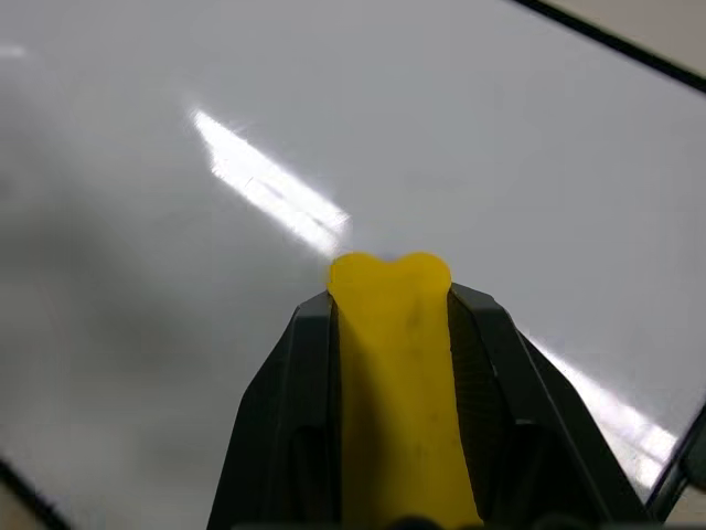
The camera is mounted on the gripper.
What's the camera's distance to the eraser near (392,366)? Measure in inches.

3.5

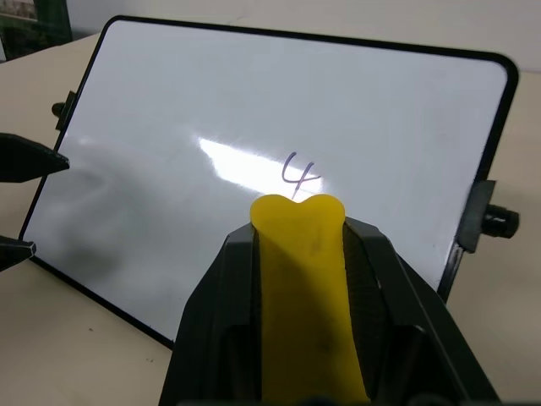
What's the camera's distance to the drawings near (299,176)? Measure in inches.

7.3

